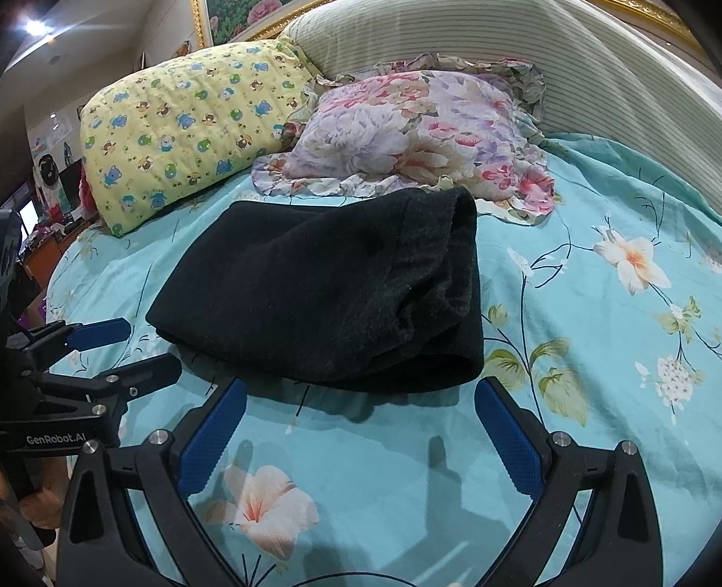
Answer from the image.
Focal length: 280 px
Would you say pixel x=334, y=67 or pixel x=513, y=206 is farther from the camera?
Pixel x=334, y=67.
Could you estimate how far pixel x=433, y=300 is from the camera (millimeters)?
About 125 millimetres.
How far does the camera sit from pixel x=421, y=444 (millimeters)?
About 138 millimetres.
